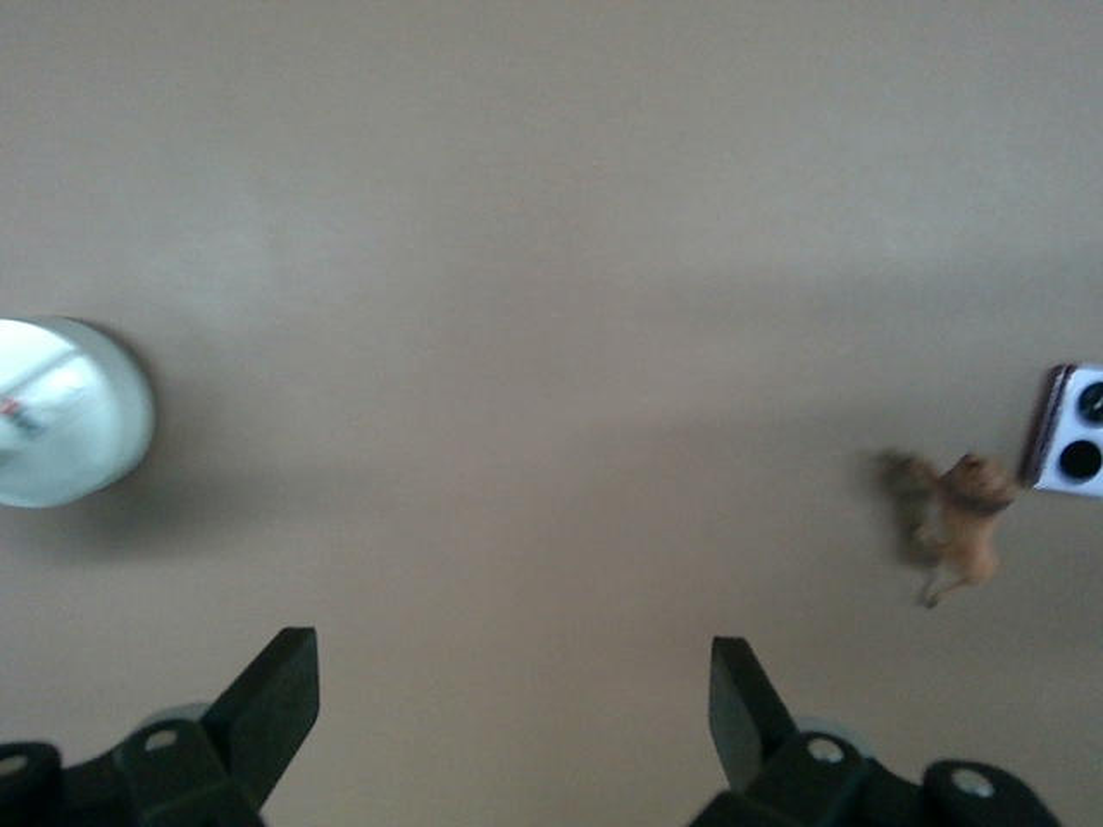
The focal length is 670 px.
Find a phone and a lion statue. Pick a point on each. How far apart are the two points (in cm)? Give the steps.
Phone: at (1072, 431), depth ≈ 43.5 cm
Lion statue: at (957, 517), depth ≈ 41.5 cm
Gap across the image ≈ 10.3 cm
Depth gap = 43.5 - 41.5 = 2.0 cm
Distance = √(gap across the image² + depth gap²) = √(10.3² + 2.0²) = 10.5 cm
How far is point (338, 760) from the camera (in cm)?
49.4
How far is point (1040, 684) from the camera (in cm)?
49.3
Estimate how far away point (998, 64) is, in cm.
40.6
